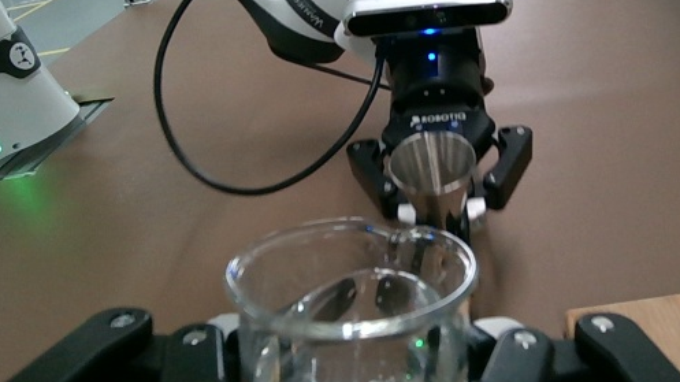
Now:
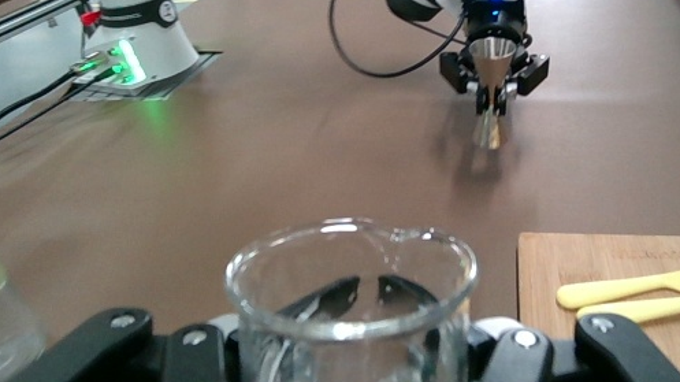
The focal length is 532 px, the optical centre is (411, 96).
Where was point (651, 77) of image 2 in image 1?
[655, 53]
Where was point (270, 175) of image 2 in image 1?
[180, 268]
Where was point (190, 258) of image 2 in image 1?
out of view
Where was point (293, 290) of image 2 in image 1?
moved
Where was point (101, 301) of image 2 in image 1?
out of view
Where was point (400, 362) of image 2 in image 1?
moved
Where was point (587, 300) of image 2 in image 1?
out of view
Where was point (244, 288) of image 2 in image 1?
on the gripper
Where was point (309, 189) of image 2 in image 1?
hidden
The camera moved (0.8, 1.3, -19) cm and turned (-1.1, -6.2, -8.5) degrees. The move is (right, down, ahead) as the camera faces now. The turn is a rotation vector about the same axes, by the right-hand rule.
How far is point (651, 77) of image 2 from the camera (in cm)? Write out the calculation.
Match in image 1: (655, 53)
Lens distortion: small
Corrected for the turn = (655, 53) rotated by (1.1, 6.2, 8.5) degrees = (734, 83)
Shift in x = 734 - 651 = 83 px
Pixels from centre = 734 - 411 = 323 px
Depth = (focal length · move right - pixels from centre · move ahead) / shift = (532 · 0.8 - 323 · (-19)) / 83 = (425.6 - (-6137)) / 83 = 6562.6 / 83 = 79.1 cm
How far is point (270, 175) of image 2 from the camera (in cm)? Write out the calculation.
Match in image 1: (180, 268)
Lens distortion: small
Corrected for the turn = (180, 268) rotated by (1.1, 6.2, 8.5) degrees = (226, 220)
Shift in y = 220 - 175 = 45 px
Pixels from centre = 220 - 96 = 124 px
Depth = (focal length · move down - pixels from centre · move ahead) / shift = (532 · 1.3 - 124 · (-19)) / 45 = (691.6 - (-2356)) / 45 = 3047.6 / 45 = 67.7 cm
